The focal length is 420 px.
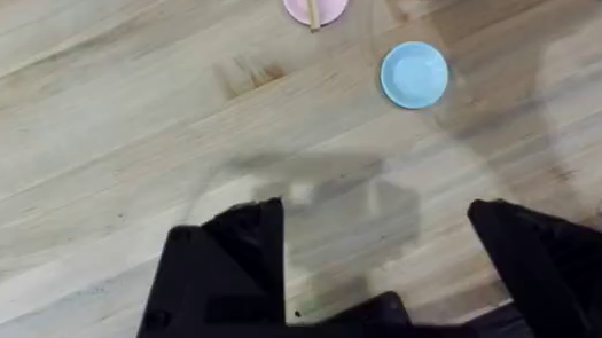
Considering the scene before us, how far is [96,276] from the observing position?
0.491 metres

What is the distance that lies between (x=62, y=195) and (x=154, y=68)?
0.622 feet

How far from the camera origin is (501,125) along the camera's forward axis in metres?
0.515

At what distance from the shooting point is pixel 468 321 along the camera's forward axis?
508 mm

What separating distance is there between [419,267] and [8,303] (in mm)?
498

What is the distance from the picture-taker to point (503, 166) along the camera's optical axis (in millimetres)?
514

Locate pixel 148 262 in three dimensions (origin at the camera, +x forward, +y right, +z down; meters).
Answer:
(0.493, -0.184, 0.113)

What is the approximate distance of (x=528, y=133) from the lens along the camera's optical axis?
20.30 inches

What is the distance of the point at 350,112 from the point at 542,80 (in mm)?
234

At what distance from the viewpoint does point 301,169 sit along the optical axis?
0.504 m

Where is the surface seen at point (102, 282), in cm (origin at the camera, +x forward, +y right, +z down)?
(49.1, -23.9, 13.7)

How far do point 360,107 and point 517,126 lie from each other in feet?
0.623

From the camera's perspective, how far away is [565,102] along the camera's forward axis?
0.518 meters

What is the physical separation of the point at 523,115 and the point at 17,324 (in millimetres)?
660

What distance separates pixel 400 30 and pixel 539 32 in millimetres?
167

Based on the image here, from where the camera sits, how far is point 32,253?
48.8 centimetres

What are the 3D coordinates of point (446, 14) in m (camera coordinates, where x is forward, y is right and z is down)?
(0.516, 0.175, -0.186)

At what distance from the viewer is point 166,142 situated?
498 mm
